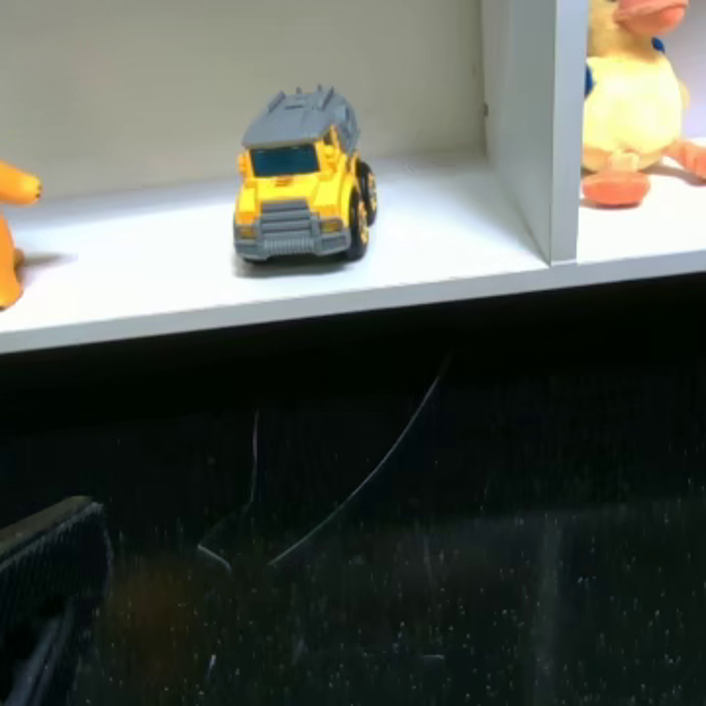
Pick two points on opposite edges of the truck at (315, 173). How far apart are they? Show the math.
True size ≈ 7.4 cm
Edge pixels: (242, 175), (374, 172)
Apparent size = √((374 - 242)² + (175 - 172)²) = 132 px
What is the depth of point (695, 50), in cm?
39.6
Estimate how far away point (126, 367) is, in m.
0.444
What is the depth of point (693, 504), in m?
0.286
